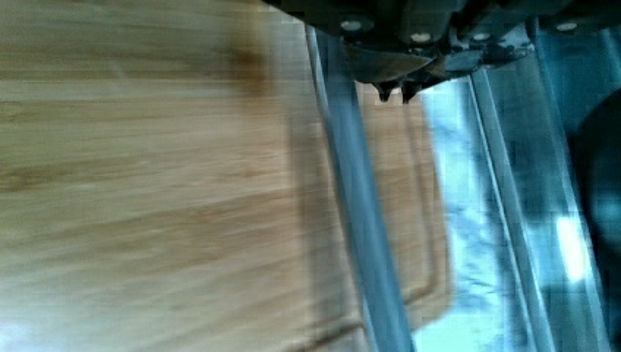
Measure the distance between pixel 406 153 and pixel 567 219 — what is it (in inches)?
5.24

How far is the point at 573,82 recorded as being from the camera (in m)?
0.37

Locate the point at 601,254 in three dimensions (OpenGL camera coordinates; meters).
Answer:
(0.184, -0.054, -0.294)

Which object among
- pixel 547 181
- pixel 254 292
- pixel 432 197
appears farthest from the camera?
pixel 547 181

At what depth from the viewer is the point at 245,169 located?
188 mm

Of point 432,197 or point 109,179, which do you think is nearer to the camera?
point 109,179

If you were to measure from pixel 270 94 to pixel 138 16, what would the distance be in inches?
2.41

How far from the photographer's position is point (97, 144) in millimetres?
155

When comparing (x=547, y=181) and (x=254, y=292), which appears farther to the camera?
(x=547, y=181)

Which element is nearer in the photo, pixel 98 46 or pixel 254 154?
pixel 98 46

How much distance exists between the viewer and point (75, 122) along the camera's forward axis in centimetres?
15.2

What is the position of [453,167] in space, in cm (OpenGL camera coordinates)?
(9.2, 0.2, -30.7)

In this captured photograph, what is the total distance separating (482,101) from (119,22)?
0.26 metres

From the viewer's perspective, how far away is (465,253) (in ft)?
0.97

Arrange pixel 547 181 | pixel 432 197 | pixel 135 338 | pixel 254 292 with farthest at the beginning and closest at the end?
1. pixel 547 181
2. pixel 432 197
3. pixel 254 292
4. pixel 135 338

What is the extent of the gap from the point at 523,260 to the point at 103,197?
277 millimetres

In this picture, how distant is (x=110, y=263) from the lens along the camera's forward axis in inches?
5.93

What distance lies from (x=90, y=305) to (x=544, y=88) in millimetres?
299

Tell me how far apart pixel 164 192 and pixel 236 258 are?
0.124ft

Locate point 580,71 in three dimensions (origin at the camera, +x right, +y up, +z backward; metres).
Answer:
(0.224, 0.085, -0.386)

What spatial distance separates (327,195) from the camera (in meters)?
0.21

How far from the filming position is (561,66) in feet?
1.19

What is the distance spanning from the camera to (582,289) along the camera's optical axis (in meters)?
0.29
